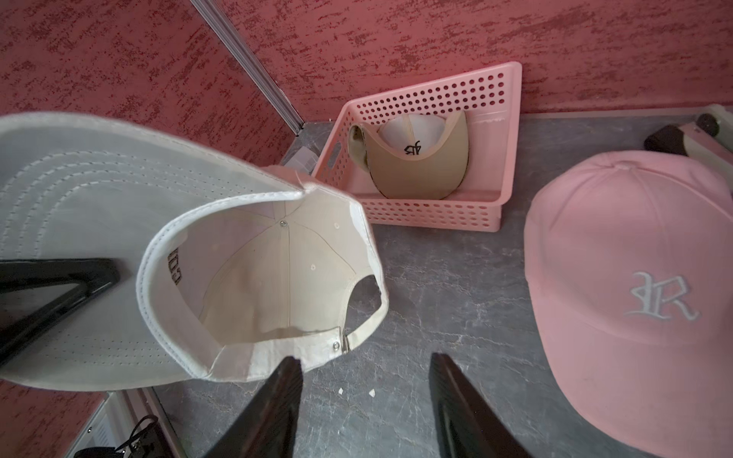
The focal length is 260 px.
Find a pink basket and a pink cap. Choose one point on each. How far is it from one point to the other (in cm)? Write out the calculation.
Pink basket: pixel (485, 91), depth ≈ 44.8 cm
Pink cap: pixel (630, 226), depth ≈ 22.2 cm
Gap across the image ≈ 21.8 cm
Depth gap = 44.8 − 22.2 = 22.6 cm
Total distance = √(gap across the image² + depth gap²) = √(21.8² + 22.6²) = 31.4 cm
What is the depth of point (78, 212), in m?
0.125
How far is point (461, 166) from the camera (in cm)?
41.9
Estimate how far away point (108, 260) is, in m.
0.146
